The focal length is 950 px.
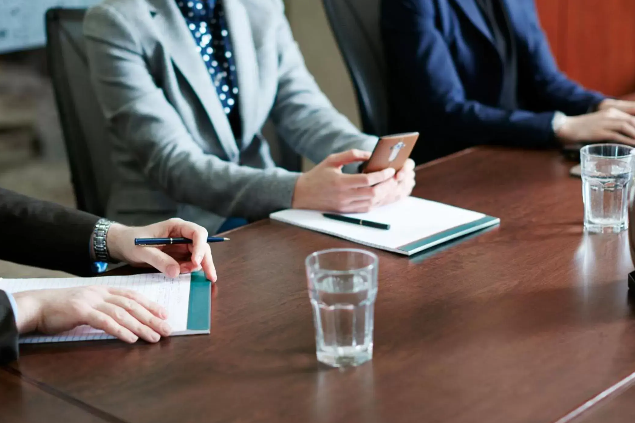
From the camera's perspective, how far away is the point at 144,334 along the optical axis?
112 centimetres

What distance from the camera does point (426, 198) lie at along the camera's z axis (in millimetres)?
1699

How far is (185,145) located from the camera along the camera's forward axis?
191 centimetres

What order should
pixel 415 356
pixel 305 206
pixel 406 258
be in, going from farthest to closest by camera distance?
pixel 305 206
pixel 406 258
pixel 415 356

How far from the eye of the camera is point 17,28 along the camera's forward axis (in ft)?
10.8

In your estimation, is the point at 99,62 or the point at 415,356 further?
the point at 99,62

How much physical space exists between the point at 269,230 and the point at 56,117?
8.08 ft

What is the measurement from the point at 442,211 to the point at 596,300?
16.5 inches

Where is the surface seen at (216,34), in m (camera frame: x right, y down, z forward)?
(-0.22, -0.39, 2.12)

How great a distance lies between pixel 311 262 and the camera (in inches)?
43.1

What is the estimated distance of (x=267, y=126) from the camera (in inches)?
89.5

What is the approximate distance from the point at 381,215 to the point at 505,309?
426 mm

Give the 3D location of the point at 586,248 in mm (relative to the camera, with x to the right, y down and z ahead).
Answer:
(403, 56, 1423)

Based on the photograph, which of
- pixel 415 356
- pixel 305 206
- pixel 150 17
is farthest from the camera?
pixel 150 17

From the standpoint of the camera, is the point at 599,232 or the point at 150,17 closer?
the point at 599,232

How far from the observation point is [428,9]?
2.30 meters

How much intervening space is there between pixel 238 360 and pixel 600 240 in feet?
2.16

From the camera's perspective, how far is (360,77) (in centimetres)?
235

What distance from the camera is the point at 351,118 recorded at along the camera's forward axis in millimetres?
3995

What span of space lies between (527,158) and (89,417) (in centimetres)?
125

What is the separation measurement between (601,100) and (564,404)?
153cm

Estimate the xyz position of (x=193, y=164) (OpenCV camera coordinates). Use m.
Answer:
(-0.24, -0.09, 1.87)

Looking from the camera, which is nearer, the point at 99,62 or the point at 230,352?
the point at 230,352
